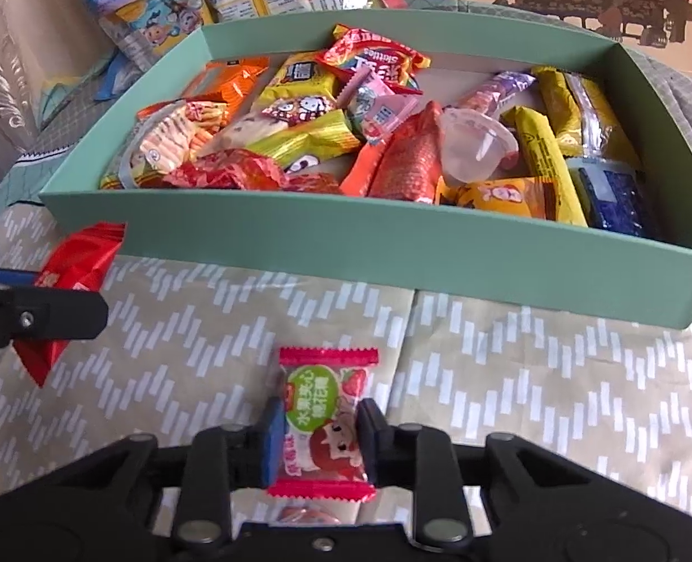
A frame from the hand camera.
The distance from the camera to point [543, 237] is 14.9 cm.
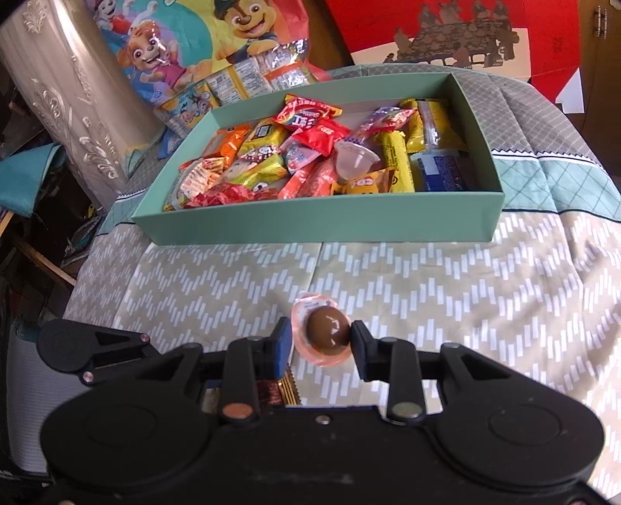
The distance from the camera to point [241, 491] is 3.4 cm.
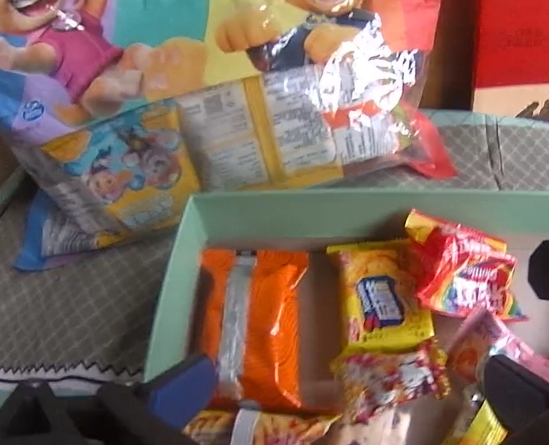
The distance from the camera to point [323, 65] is 26.5 cm.
